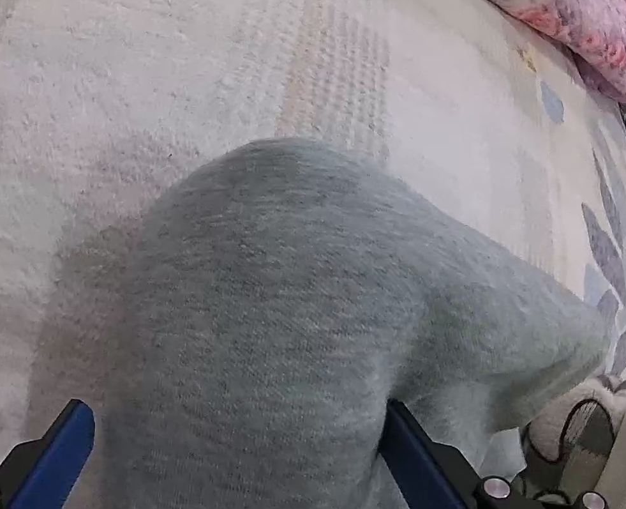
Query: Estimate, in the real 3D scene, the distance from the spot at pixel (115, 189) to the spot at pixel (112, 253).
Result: 2.7 cm
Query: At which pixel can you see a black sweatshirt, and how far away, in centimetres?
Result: Not found
